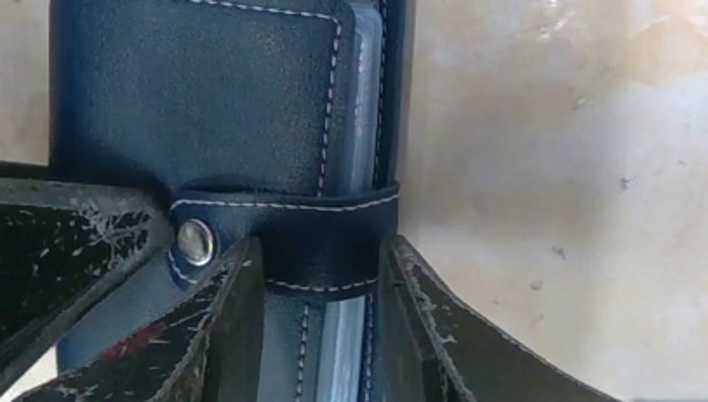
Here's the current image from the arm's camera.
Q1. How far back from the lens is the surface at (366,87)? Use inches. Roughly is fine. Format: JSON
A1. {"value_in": 5}

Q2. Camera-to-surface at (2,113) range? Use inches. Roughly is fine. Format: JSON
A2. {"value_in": 8}

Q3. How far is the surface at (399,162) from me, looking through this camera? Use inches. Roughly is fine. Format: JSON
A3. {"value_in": 6}

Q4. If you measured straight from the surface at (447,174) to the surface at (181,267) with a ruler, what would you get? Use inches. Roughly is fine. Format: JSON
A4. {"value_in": 2}

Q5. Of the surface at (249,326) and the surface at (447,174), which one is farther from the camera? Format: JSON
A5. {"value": "surface at (447,174)"}

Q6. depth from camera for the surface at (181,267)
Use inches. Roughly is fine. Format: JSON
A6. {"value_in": 6}

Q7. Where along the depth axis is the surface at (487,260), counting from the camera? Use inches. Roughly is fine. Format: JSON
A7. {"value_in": 6}

